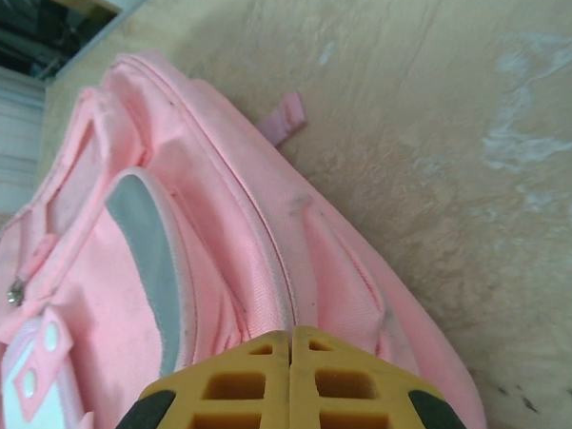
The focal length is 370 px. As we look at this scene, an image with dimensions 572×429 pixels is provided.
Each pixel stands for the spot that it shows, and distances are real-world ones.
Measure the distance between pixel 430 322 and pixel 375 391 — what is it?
3.33 inches

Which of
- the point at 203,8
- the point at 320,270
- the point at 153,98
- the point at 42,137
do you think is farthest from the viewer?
the point at 42,137

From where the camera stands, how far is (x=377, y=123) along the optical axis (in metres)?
0.195

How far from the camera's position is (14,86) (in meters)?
0.608

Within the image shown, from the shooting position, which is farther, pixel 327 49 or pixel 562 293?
pixel 327 49

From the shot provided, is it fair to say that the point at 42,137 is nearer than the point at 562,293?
No

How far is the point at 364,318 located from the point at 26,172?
68.6cm

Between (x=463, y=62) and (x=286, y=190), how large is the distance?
0.346 feet

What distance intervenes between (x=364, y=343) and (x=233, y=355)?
0.057m

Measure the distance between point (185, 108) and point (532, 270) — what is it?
15.9cm

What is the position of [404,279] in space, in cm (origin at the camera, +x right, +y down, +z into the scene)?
(5.6, 3.1, 17.5)

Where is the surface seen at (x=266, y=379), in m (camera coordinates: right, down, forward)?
(-0.004, 0.031, 0.070)

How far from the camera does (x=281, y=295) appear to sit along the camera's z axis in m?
0.115

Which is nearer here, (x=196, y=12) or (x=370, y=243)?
(x=370, y=243)

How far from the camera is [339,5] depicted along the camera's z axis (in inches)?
8.74

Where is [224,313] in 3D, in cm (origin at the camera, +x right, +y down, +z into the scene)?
(-2.2, 3.6, 13.4)

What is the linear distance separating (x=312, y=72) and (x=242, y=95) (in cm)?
6.7

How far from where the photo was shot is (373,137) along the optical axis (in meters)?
0.196

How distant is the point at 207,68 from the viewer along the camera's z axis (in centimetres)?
31.3

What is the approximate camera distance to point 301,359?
7.5 cm

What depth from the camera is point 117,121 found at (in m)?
0.195

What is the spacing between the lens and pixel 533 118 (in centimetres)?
14.5

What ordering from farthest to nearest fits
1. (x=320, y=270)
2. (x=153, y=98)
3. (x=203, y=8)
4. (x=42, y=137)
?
1. (x=42, y=137)
2. (x=203, y=8)
3. (x=153, y=98)
4. (x=320, y=270)
